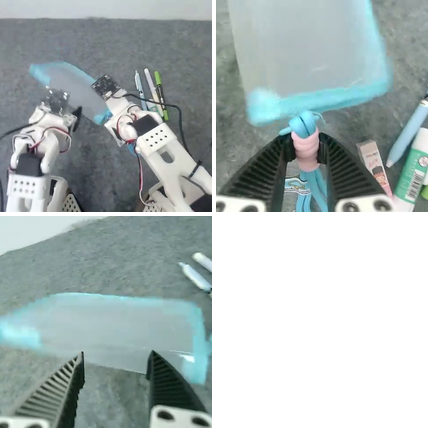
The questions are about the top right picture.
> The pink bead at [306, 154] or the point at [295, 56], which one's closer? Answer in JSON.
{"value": "pink bead at [306, 154]"}
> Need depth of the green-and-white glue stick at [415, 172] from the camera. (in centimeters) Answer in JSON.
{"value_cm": 19}
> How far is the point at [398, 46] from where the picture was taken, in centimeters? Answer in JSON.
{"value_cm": 22}
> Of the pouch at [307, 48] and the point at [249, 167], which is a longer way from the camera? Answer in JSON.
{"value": "pouch at [307, 48]"}
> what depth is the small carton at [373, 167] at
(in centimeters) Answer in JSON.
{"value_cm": 18}
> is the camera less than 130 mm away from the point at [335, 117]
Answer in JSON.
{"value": false}
